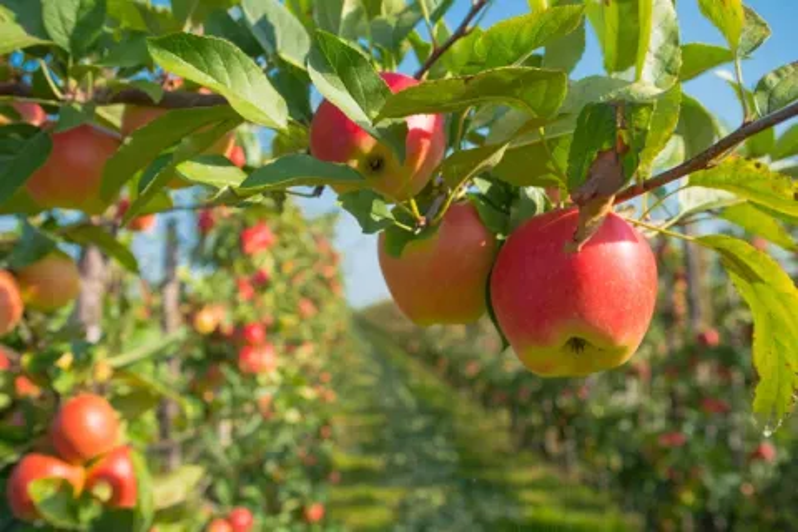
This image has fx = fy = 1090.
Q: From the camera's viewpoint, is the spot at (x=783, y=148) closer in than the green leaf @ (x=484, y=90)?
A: no
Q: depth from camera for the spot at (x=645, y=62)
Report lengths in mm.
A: It's about 494 millimeters away.
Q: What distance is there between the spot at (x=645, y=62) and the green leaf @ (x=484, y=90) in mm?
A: Roughly 86 millimeters in a straight line.
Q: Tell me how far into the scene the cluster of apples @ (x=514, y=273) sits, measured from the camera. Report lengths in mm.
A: Roughly 529 millimeters from the viewpoint.
